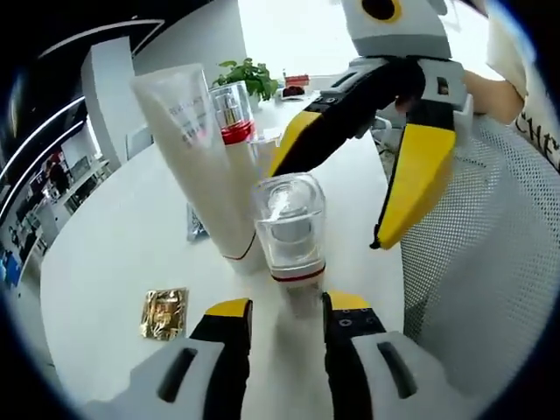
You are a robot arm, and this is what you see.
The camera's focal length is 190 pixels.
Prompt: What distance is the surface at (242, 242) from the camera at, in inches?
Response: Somewhere near 5.9 in.

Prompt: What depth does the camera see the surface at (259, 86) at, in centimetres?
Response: 79.9 cm from the camera.

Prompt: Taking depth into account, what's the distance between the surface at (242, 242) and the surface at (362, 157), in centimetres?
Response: Roughly 29.5 cm.

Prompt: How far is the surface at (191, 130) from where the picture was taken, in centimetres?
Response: Close to 9.0 cm.

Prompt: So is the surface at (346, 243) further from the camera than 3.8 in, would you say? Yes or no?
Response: yes

